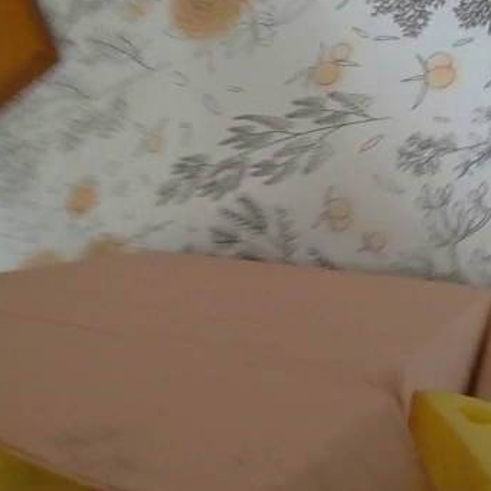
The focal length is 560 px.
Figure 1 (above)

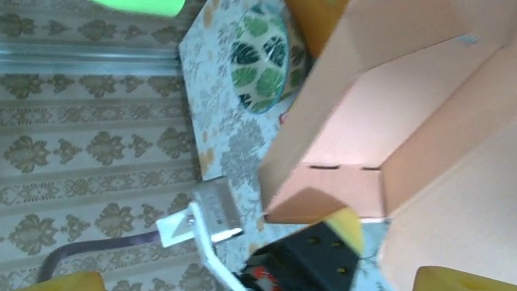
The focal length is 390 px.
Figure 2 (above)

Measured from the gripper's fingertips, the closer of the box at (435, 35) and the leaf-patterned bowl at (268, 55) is the box.
